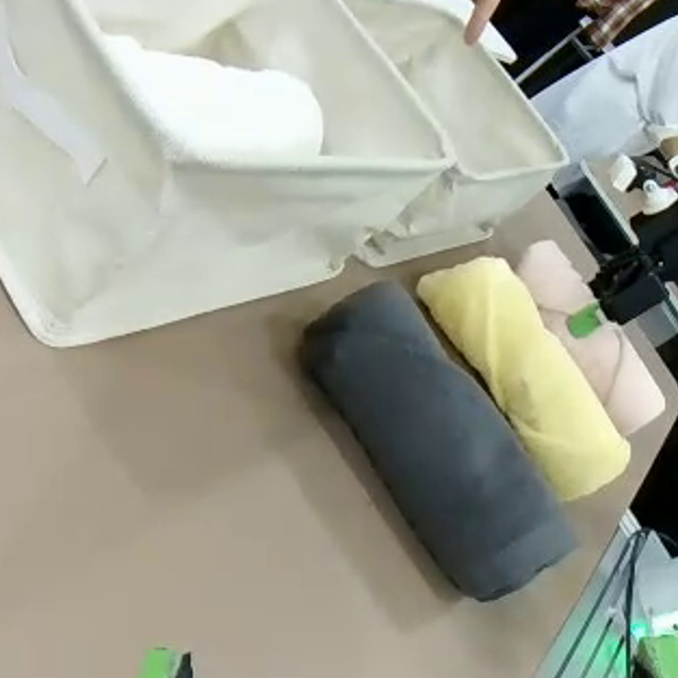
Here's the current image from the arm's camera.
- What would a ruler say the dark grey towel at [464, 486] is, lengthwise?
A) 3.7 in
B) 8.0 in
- B) 8.0 in
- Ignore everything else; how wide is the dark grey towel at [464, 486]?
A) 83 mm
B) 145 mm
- A) 83 mm
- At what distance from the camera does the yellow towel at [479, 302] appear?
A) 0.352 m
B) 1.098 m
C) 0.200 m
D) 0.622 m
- D) 0.622 m
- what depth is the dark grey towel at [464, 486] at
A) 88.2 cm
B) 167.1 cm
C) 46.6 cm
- C) 46.6 cm
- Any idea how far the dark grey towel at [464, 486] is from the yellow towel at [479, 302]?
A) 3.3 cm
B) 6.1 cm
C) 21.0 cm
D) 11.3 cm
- C) 21.0 cm
